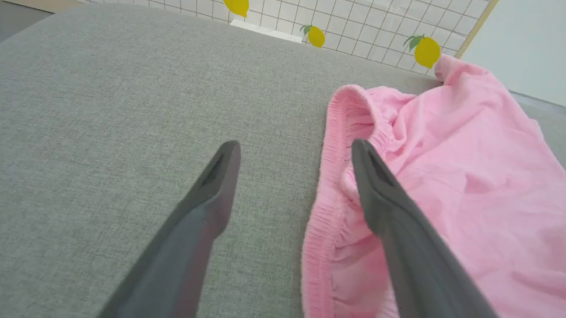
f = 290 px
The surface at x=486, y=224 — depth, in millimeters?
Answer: 197 millimeters or so.
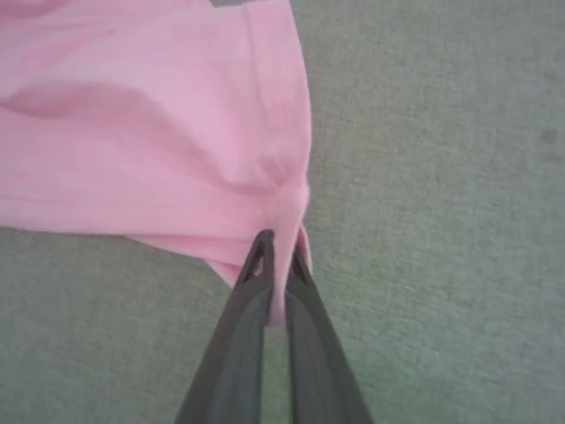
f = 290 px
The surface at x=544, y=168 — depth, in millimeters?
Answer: 121 millimeters or so.
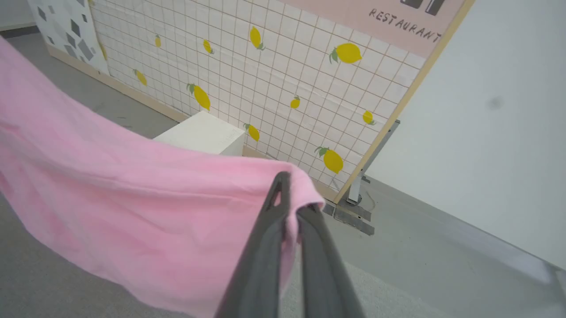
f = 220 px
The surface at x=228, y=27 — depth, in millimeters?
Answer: 679 millimeters or so.
